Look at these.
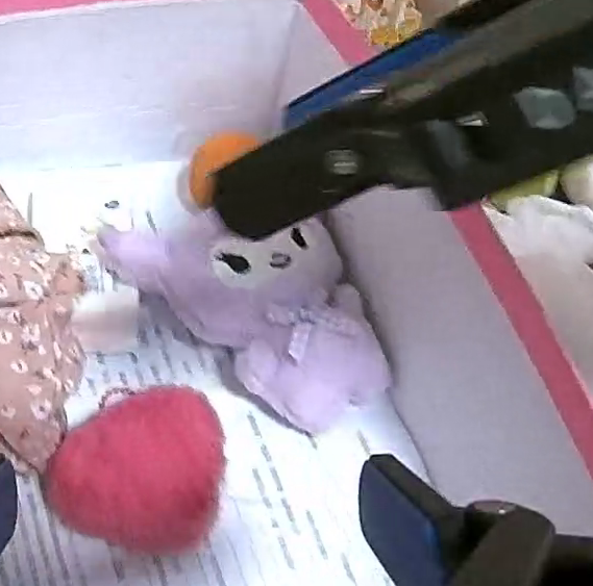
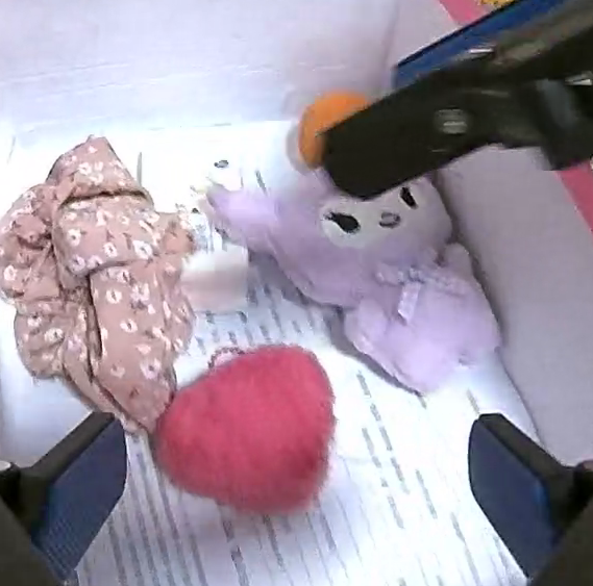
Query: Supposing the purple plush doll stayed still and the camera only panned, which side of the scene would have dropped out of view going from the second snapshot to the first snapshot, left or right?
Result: Left.
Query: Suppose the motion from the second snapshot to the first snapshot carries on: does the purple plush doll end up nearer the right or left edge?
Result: Left.
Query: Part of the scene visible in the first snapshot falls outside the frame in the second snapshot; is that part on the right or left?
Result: Right.
